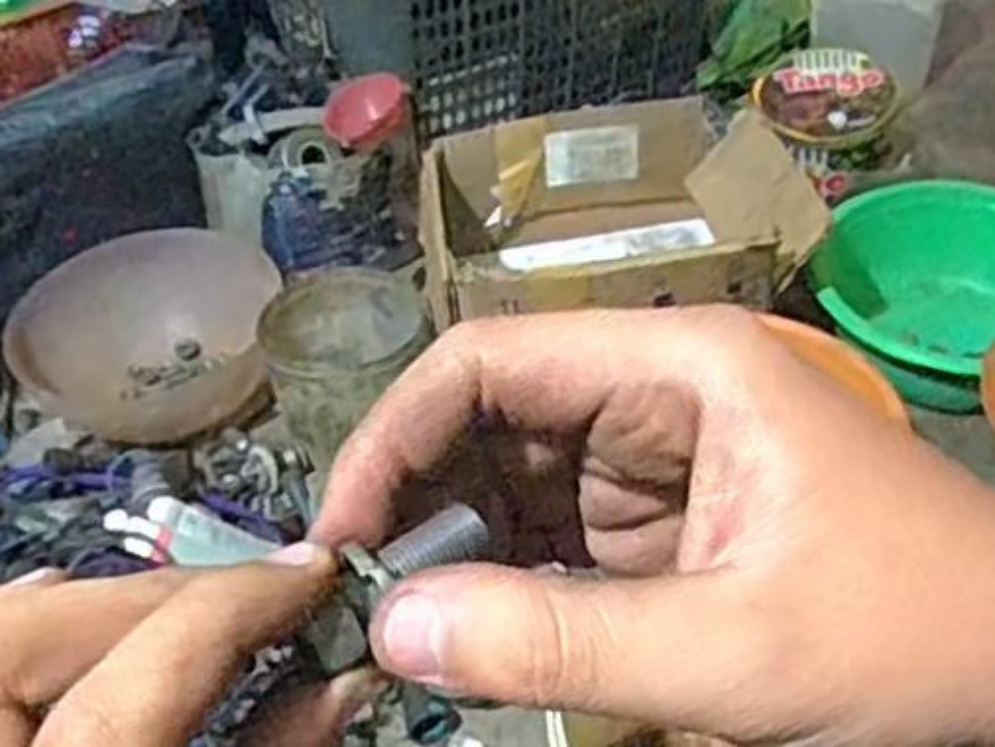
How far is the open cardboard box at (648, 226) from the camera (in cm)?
109.3
